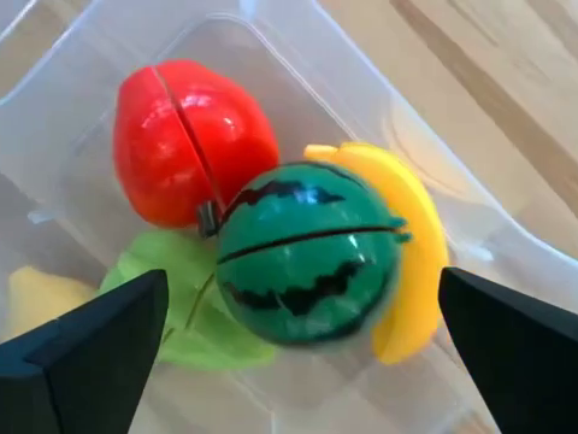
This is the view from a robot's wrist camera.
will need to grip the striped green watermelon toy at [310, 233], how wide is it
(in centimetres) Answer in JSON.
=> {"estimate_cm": 5.7}
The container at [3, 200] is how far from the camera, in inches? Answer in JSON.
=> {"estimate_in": 7.3}
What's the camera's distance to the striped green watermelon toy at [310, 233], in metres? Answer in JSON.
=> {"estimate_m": 0.109}
